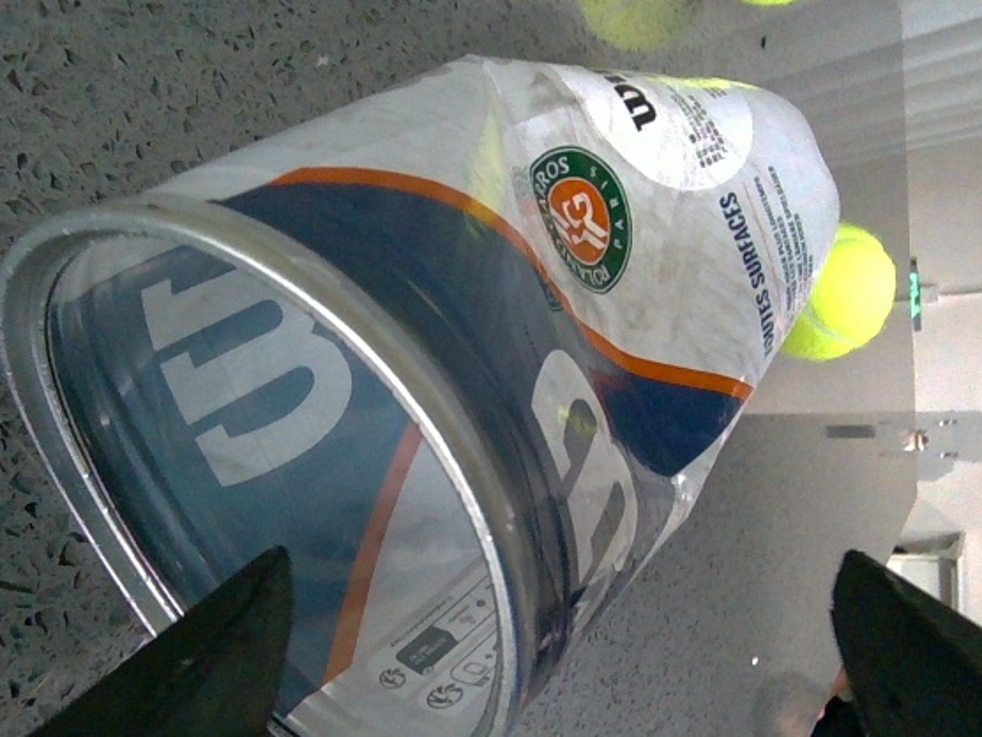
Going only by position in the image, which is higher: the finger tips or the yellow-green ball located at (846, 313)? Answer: The yellow-green ball located at (846, 313) is higher in the image.
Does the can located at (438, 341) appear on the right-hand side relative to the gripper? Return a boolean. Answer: False
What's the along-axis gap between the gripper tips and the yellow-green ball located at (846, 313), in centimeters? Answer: Moving straight along its axis, the tool tip reaches the level of the yellow-green ball located at (846, 313) after 23.6 cm.
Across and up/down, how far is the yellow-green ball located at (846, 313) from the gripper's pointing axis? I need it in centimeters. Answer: To center the yellow-green ball located at (846, 313) on the tool axis, the gripper moves 15.9 cm right and 4.8 cm down.
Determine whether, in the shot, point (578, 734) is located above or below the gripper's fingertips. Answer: In the shot, point (578, 734) is below the gripper's fingertips.
